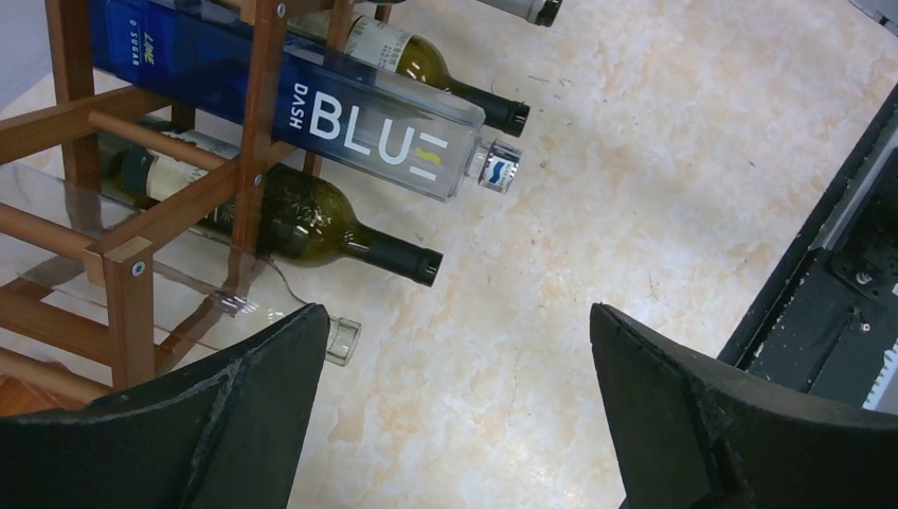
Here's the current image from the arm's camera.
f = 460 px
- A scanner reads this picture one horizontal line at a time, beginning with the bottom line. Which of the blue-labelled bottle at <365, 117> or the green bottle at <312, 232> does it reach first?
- the green bottle
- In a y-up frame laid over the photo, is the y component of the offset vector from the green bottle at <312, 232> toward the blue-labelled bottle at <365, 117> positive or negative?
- positive
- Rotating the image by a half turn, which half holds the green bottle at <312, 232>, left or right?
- right
